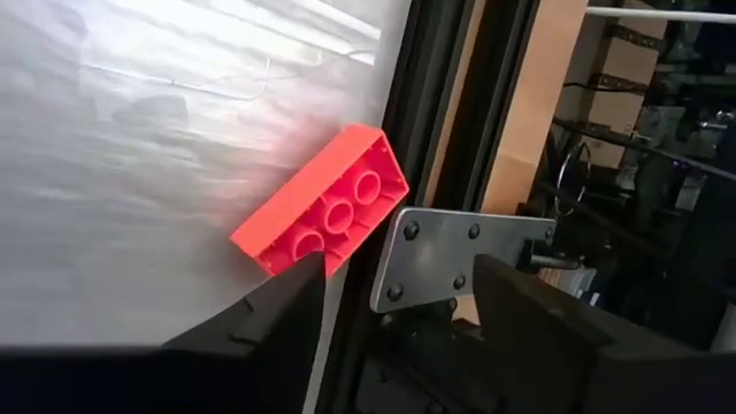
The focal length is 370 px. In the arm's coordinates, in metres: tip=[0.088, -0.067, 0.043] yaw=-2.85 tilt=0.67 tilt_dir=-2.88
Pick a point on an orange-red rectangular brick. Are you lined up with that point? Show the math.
Orange-red rectangular brick: at (324, 200)
Spot straight below the gripper: (325, 223)
Gap right in the picture ~ 0.000 m
Gap up in the picture ~ 0.008 m
Picture right, in the arm's axes = (cos(yaw), sin(yaw)) = (cos(-2.85), sin(-2.85)) = (-0.958, -0.287)
Picture up, in the arm's axes = (-sin(yaw), cos(yaw)) = (0.287, -0.958)
Move = gap right * picture right + gap up * picture up = 0.000 * (-0.958, -0.287) + 0.008 * (0.287, -0.958) = (0.002, -0.008) m
Goal = tip + move = (0.088, -0.067) + (0.002, -0.008) = (0.090, -0.075) m
Length of the move = sqrt(0.002**2 + (-0.008)**2) = 0.008 m
Lined up (within 0.02 m)? 0.008 < 0.02, so yes
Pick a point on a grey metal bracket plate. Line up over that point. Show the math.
Grey metal bracket plate: at (460, 259)
Spot straight below the gripper: (325, 223)
Gap right in the picture ~ 0.091 m
Gap up in the picture ~ -0.049 m
Picture right, in the arm's axes = (cos(yaw), sin(yaw)) = (cos(-2.85), sin(-2.85)) = (-0.958, -0.287)
Picture up, in the arm's axes = (-sin(yaw), cos(yaw)) = (0.287, -0.958)
Move = gap right * picture right + gap up * picture up = 0.091 * (-0.958, -0.287) + (-0.049) * (0.287, -0.958) = (-0.101, 0.021) m
Goal = tip + move = (0.088, -0.067) + (-0.101, 0.021) = (-0.013, -0.046) m
Length of the move = sqrt((-0.101)**2 + 0.021**2) = 0.103 m
Lined up before the move (within 0.02 m)? 0.103 >= 0.02, so no
